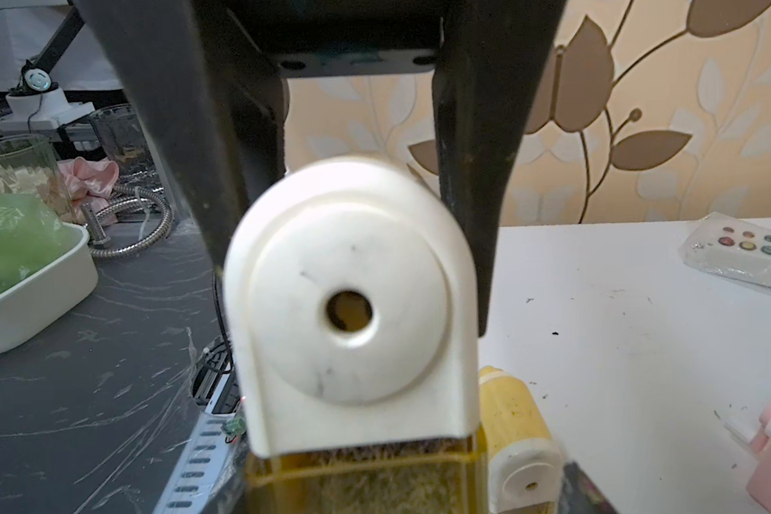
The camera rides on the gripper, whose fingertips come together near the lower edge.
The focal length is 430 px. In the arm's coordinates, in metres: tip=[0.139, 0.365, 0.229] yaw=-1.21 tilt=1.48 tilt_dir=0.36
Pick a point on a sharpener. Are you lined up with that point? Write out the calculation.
Sharpener: at (350, 278)
Spot straight below the gripper: below the image
Error right in the image: about -0.009 m
Error up in the image: about 0.009 m
Image right, in the arm's axes = (cos(yaw), sin(yaw)) = (cos(-1.21), sin(-1.21)) = (0.353, -0.936)
Image up, in the arm's axes = (-sin(yaw), cos(yaw)) = (0.936, 0.353)
Move = error right * image right + error up * image up = -0.009 * (0.353, -0.936) + 0.009 * (0.936, 0.353) = (0.005, 0.012) m
Target = tip + move = (0.139, 0.365) + (0.005, 0.012) = (0.144, 0.377) m
Length of the move = sqrt(0.005^2 + 0.012^2) = 0.013 m
Lined up (within 0.02 m)? 0.013 < 0.02, so yes
